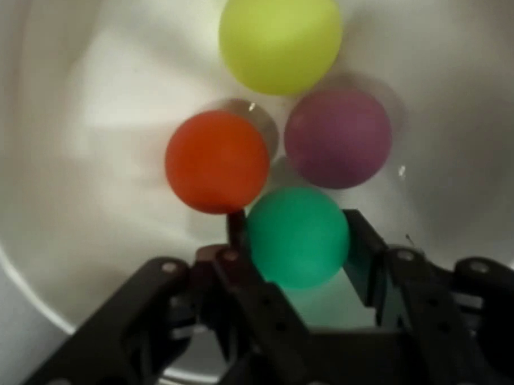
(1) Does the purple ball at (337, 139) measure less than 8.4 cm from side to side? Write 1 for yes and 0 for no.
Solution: 1
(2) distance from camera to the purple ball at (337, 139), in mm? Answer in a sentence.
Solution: The distance from the camera to the purple ball at (337, 139) is 142 mm.
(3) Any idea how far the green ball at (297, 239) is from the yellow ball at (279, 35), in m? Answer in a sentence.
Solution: From the green ball at (297, 239) to the yellow ball at (279, 35) it is 0.065 m.
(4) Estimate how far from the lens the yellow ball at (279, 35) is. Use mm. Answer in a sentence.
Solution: In camera coordinates, the yellow ball at (279, 35) has a depth of 121 mm.
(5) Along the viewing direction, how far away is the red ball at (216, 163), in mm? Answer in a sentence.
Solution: From the viewpoint of this photo, the red ball at (216, 163) is 137 mm away.
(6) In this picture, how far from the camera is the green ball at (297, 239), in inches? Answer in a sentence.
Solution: The green ball at (297, 239) has a depth from the camera of 5.4 in.
